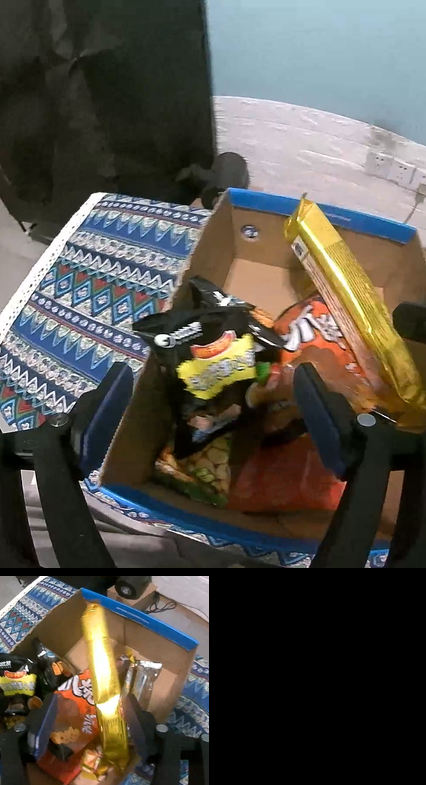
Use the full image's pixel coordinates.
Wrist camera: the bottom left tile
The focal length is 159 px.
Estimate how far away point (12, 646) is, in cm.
39.6
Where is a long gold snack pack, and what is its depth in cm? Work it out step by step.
Pixel: (104, 672)
Edges: (92, 688), (119, 684)
Size in pixels = √((119 - 92)² + (688 - 684)²) = 27 px
Actual size ≈ 3.1 cm
Depth = focal length × actual size / size in pixels = 159 × 3.1 / 27 = 18.3 cm
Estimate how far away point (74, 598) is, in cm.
27.9
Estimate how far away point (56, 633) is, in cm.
28.8
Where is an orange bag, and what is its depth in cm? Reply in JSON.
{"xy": [79, 713], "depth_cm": 18.5}
